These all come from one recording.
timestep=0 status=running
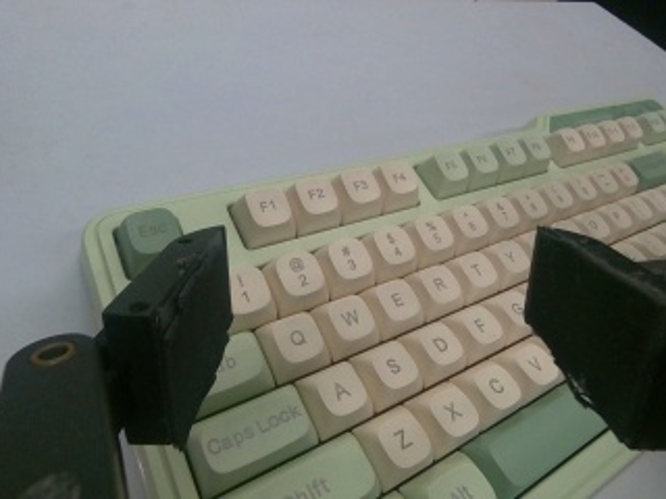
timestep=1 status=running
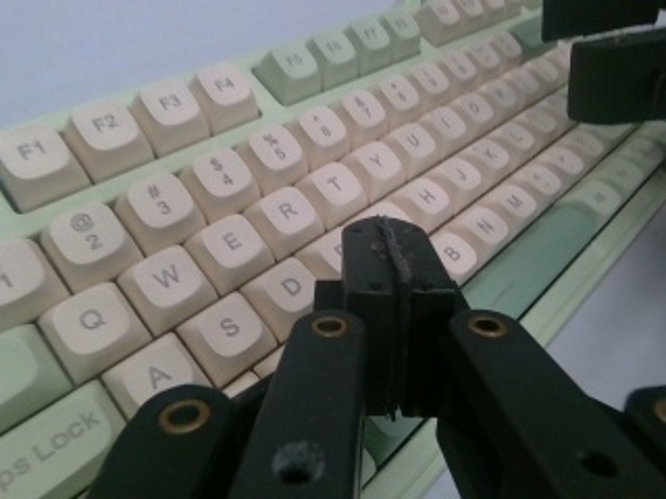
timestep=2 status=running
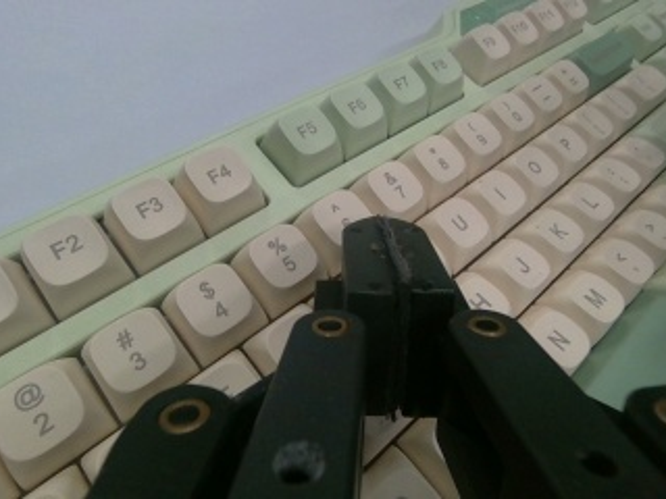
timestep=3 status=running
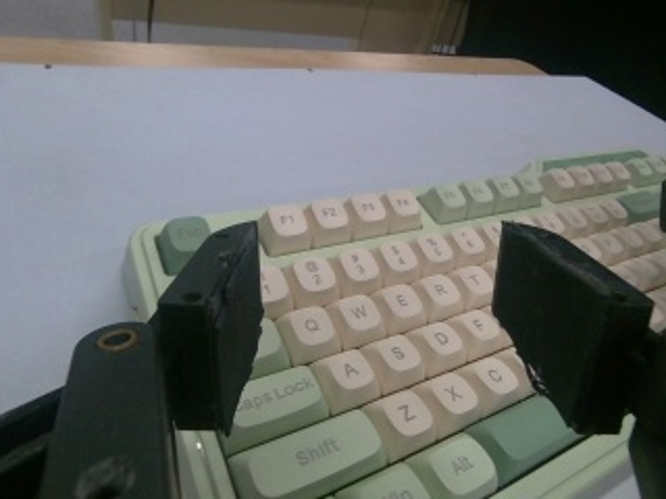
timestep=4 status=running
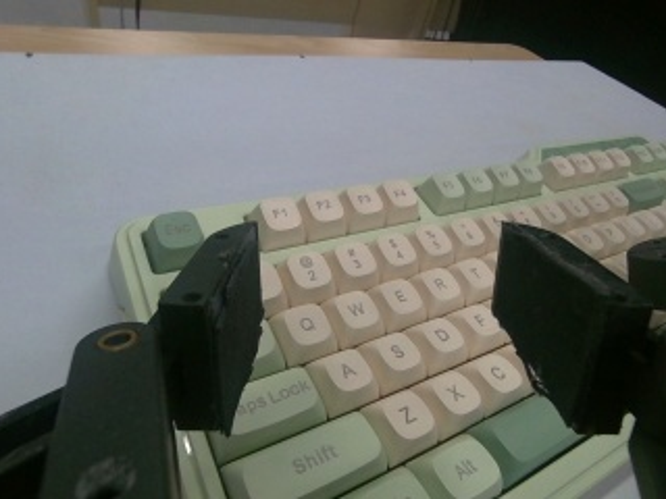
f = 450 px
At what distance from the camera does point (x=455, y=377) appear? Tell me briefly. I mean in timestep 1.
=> 0.070 metres or so.
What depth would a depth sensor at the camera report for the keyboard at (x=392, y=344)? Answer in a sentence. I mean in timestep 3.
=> That's 0.151 metres.
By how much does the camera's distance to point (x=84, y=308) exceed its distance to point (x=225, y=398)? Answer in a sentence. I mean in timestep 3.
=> My estimate is 0.096 metres.
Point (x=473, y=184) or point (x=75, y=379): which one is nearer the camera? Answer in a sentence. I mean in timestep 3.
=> The closer one is point (x=75, y=379).
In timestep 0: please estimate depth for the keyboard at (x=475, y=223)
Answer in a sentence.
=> It's about 0.178 metres away.
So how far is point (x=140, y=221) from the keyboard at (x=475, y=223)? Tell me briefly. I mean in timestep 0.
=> Roughly 0.121 metres in a straight line.
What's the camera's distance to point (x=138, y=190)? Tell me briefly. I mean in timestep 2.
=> 0.104 metres from the camera.
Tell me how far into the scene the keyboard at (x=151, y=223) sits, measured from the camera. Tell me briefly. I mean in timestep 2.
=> Maybe 0.102 metres.
